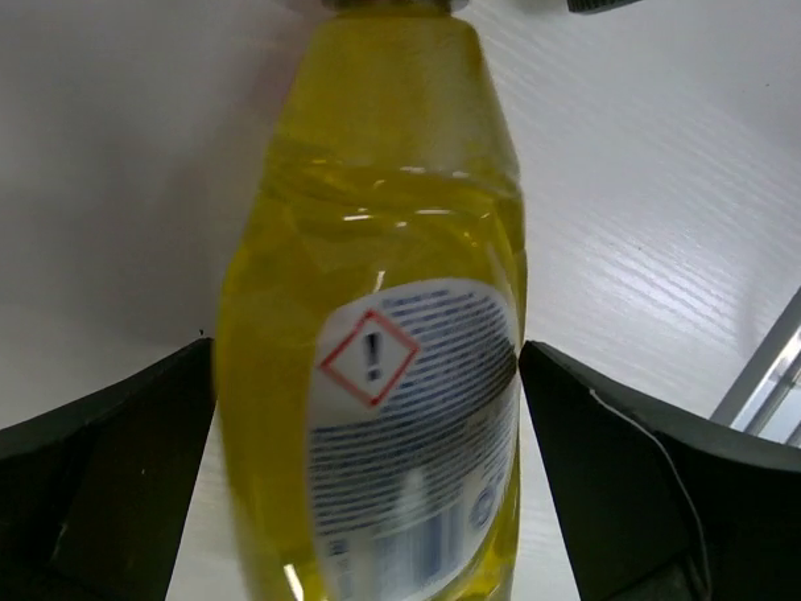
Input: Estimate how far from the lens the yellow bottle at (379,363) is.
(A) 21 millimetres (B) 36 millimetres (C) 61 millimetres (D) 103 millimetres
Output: (D)
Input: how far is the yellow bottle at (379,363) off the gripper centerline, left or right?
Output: right by 2 millimetres
